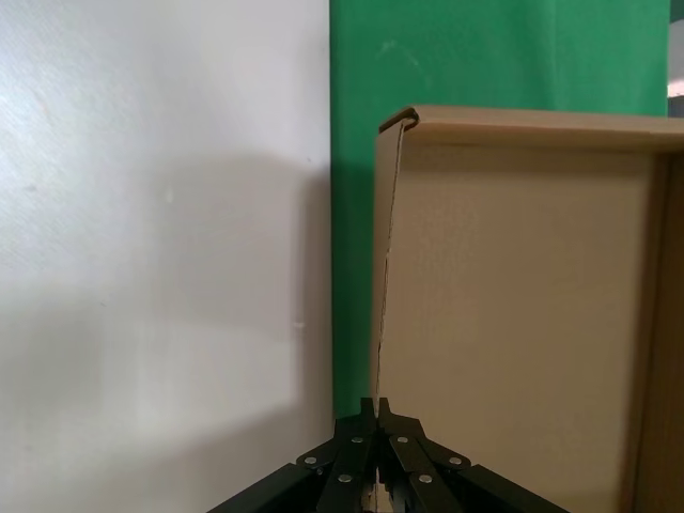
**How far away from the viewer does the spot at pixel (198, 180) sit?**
Around 19.5 cm.

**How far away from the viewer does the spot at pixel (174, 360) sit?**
Around 19.1 cm.

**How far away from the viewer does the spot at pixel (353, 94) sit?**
Around 24.9 cm.

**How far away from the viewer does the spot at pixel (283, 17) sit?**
Around 22.0 cm.

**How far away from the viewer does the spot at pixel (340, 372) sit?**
Around 24.9 cm.

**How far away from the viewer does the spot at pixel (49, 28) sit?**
Around 15.8 cm.

